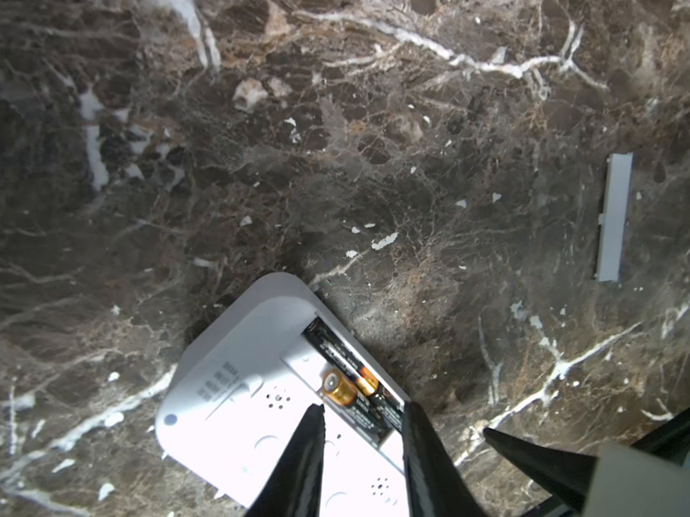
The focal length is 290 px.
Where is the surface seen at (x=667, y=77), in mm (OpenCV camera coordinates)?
(266, -139, 222)

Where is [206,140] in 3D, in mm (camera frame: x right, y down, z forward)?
(-67, -54, 143)

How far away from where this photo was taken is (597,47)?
0.198 meters

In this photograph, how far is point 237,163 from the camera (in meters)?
0.148

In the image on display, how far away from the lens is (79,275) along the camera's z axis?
0.453ft

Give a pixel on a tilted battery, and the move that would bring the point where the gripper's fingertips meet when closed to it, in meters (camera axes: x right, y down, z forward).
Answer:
(339,389), offset (-0.007, 0.004, 0.029)

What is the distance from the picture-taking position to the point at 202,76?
139mm

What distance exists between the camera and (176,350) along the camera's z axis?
153 millimetres

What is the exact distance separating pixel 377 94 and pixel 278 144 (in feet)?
0.203

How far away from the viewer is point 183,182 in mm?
143

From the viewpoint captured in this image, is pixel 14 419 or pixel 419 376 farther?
pixel 419 376

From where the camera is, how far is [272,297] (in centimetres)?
11.7

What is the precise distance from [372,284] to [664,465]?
12.9 centimetres

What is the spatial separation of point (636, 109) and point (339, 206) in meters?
0.255

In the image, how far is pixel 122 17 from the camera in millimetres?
128

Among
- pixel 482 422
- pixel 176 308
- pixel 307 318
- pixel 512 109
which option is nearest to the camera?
pixel 307 318

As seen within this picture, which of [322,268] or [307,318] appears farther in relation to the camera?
[322,268]

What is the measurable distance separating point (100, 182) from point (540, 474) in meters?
0.262

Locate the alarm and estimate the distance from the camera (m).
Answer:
(221, 403), 0.115 m
